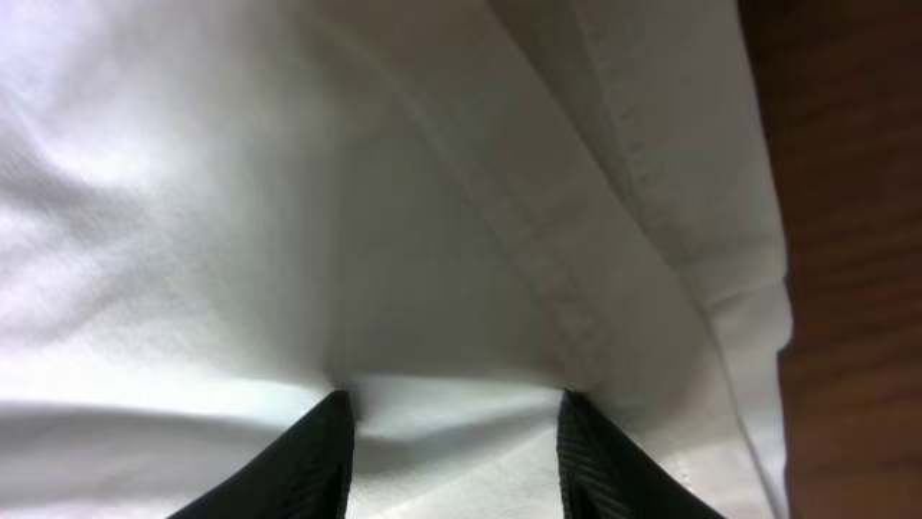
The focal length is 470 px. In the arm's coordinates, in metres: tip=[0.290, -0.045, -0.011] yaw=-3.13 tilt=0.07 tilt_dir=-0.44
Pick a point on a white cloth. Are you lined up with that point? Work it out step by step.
White cloth: pixel (314, 180)
Where the gripper would land: (456, 422)
Gap right in the image ≈ -0.023 m
Gap up in the image ≈ 0.051 m
Image right, in the arm's axes = (cos(yaw), sin(yaw)) = (cos(-3.13), sin(-3.13)) = (-1.000, -0.012)
Image up, in the arm's axes = (-sin(yaw), cos(yaw)) = (0.012, -1.000)
Move = gap right * image right + gap up * image up = -0.023 * (-1.000, -0.012) + 0.051 * (0.012, -1.000) = (0.024, -0.051) m
Target = tip + move = (0.290, -0.045) + (0.024, -0.051) = (0.314, -0.096) m
Distance to move = sqrt(0.024^2 + (-0.051)^2) = 0.056 m
Lined up (within 0.02 m)? 0.056 >= 0.02, so no
